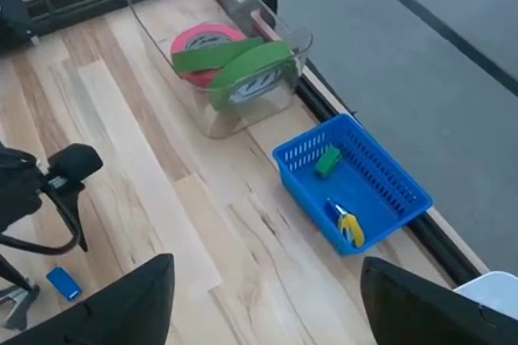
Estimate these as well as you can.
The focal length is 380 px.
Taking the tape as reference, the blue basket at pixel x=371, y=187 appears on the right side in the photo.
Considering only the image's vertical axis, the way the blue basket at pixel x=371, y=187 lies from the tape is down.
